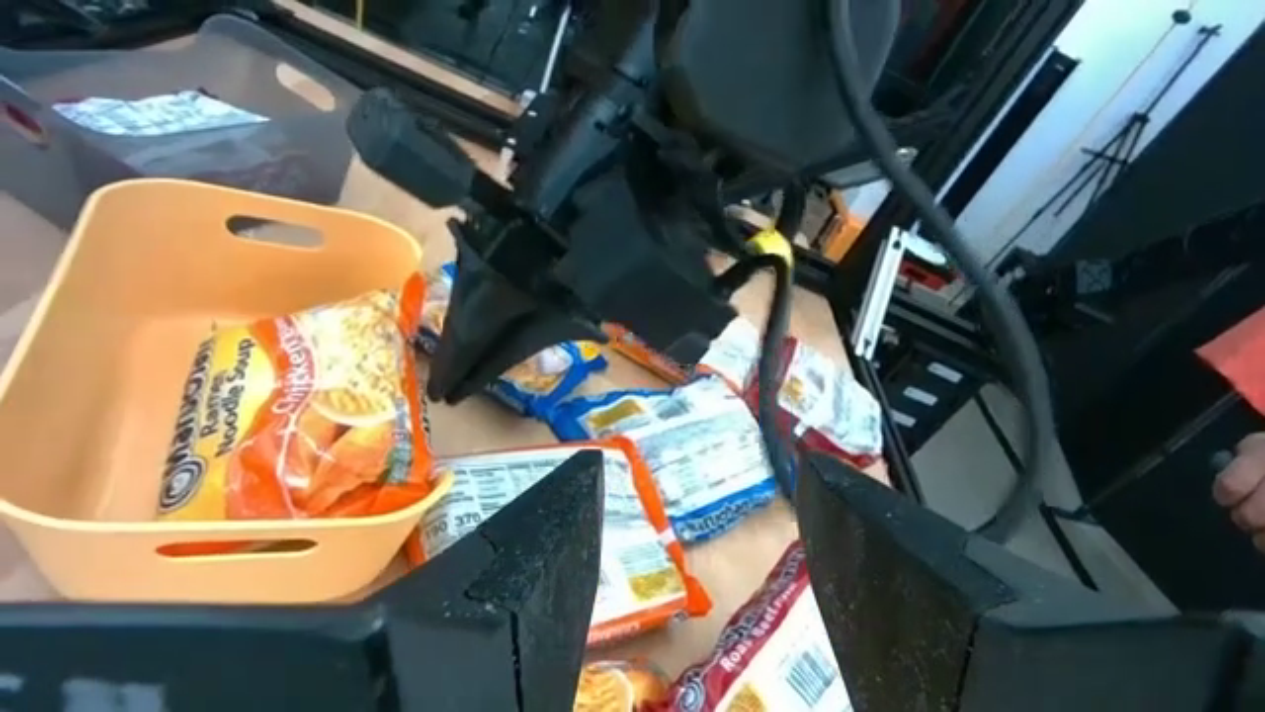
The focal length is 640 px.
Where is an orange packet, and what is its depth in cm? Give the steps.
Position in the image: (301, 445)
Opposite edges: (181, 405), (420, 394)
Apparent span = sqrt((420 - 181)^2 + (405 - 394)^2) = 239 px
Actual span: about 10.6 cm
Depth = focal length * actual span / apparent span = 640 * 10.6 / 239 = 28.4 cm
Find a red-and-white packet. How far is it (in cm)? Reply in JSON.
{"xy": [771, 671], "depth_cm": 28.9}
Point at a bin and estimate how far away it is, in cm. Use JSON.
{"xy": [161, 275], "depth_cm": 33.0}
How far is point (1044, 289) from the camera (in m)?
0.76
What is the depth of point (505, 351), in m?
0.28
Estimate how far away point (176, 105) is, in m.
0.44
